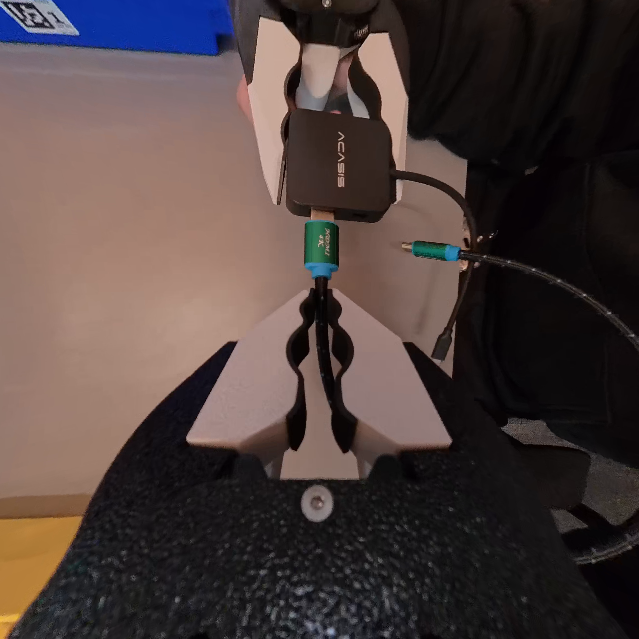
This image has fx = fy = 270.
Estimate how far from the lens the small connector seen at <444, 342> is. 25.1 cm
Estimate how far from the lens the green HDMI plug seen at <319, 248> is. 14.3 cm
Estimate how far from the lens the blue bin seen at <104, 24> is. 22.2 cm
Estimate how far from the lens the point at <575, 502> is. 41.6 cm
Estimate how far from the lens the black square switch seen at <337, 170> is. 15.3 cm
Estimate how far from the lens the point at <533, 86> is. 25.2 cm
